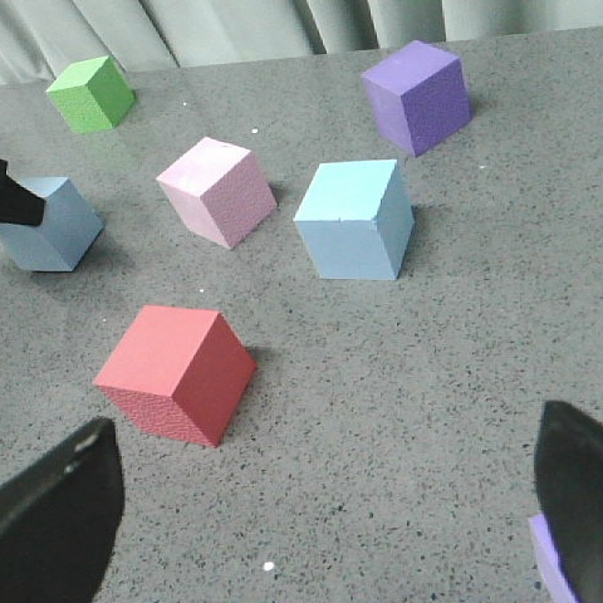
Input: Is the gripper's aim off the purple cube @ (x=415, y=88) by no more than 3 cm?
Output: no
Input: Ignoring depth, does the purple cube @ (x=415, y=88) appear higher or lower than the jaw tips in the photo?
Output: higher
